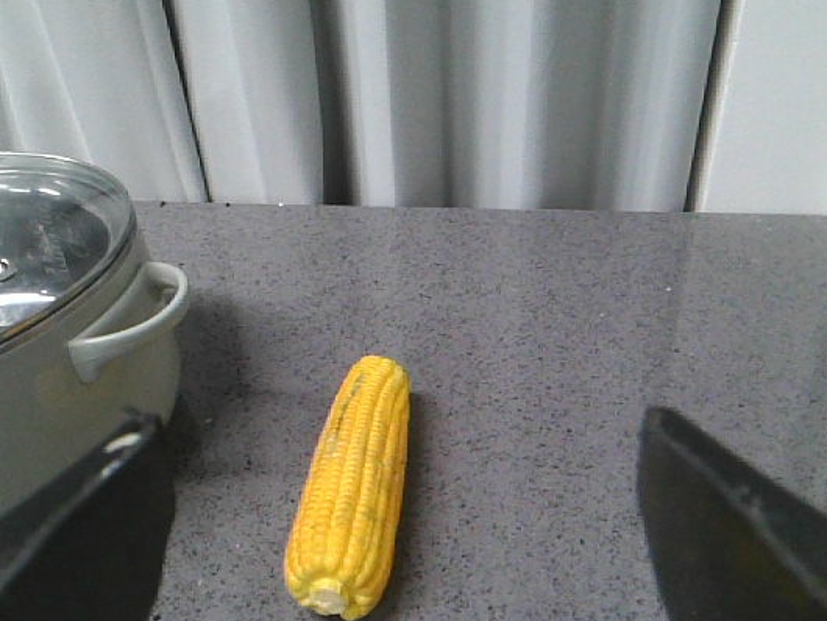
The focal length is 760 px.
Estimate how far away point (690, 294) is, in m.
0.581
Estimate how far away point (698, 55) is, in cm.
62.2
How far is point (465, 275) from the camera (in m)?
0.615
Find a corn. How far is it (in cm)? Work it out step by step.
Pixel: (354, 481)
Edge pixels: (307, 474), (403, 498)
Size in pixels = sqrt((403 - 307)**2 + (498 - 474)**2) = 99 px
True size ~ 5.0 cm
Distance from the camera = focal length * true size / size in pixels = 760 * 5.0 / 99 = 38.4 cm
